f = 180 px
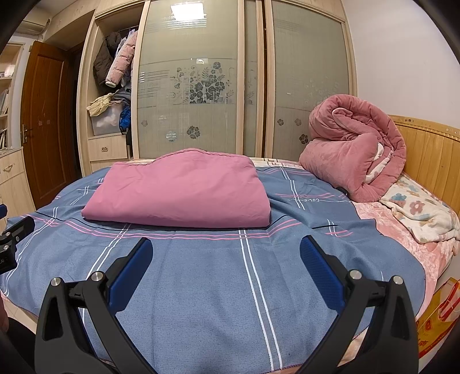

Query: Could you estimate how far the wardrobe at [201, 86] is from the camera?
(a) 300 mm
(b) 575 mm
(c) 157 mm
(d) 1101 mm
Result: d
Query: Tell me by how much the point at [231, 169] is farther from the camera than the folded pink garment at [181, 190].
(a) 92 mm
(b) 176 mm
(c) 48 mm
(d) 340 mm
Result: a
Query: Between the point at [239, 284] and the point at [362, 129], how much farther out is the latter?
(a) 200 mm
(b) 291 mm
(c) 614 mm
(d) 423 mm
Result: d
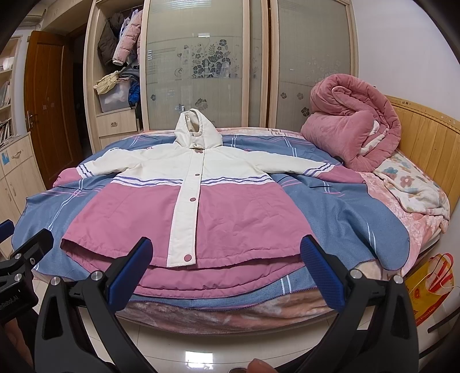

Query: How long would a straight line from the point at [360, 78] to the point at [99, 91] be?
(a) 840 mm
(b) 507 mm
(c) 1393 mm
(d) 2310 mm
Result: d
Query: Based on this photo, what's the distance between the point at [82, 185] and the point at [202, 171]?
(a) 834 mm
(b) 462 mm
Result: b
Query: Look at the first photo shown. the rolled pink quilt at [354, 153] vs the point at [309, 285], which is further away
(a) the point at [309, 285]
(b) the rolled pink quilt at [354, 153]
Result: b
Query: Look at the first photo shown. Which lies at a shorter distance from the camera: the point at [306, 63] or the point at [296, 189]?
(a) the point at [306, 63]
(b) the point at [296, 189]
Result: b
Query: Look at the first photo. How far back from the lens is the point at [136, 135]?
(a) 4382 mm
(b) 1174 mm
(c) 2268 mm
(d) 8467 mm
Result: b
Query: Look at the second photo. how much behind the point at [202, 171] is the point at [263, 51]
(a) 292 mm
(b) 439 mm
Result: b
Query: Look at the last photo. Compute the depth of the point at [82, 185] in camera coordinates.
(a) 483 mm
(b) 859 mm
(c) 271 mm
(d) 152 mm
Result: a
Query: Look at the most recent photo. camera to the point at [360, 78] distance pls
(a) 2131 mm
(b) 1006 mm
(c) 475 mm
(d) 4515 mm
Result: b
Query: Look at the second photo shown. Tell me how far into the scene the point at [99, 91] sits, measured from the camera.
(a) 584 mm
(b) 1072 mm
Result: b
